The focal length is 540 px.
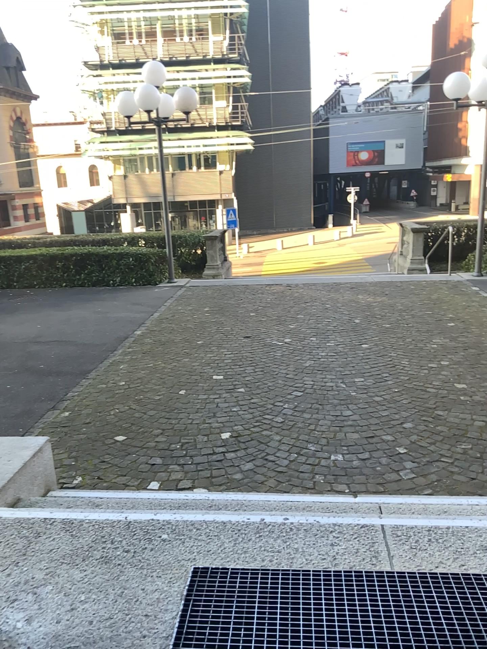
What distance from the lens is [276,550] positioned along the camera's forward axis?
2250 mm

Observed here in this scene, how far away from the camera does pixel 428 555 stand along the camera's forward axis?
7.11 ft

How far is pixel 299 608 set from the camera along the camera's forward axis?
1914mm

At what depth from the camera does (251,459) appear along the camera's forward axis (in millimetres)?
3842

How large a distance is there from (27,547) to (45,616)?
0.45 metres

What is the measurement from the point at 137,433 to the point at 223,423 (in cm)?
70

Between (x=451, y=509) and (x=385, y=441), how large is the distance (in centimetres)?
152

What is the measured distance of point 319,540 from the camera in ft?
7.57

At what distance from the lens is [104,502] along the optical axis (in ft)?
8.89

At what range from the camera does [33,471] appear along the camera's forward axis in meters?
3.14

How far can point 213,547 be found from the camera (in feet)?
7.50

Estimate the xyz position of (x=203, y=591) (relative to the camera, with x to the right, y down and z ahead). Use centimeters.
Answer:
(-15, 103, 202)

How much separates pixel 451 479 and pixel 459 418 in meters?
1.01

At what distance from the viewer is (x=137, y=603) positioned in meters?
1.99

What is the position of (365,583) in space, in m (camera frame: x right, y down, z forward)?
(0.46, 1.00, 2.02)

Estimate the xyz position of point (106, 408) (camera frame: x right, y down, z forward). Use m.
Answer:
(-1.22, 0.81, 4.82)
